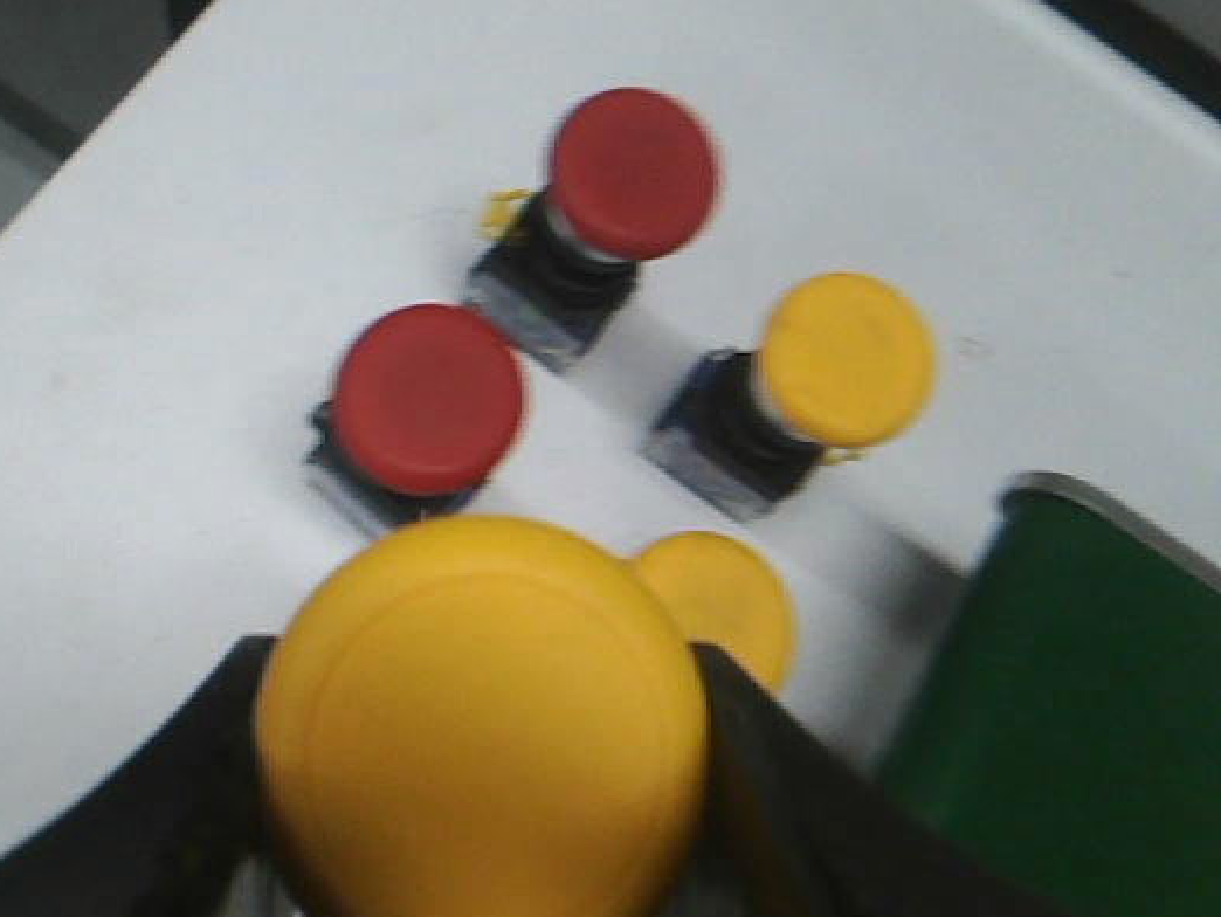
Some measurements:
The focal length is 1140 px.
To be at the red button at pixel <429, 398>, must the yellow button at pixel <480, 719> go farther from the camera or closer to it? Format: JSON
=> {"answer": "farther"}
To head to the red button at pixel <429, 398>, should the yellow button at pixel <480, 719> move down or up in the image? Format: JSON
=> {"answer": "up"}
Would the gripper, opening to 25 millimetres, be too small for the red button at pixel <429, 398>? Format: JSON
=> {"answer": true}
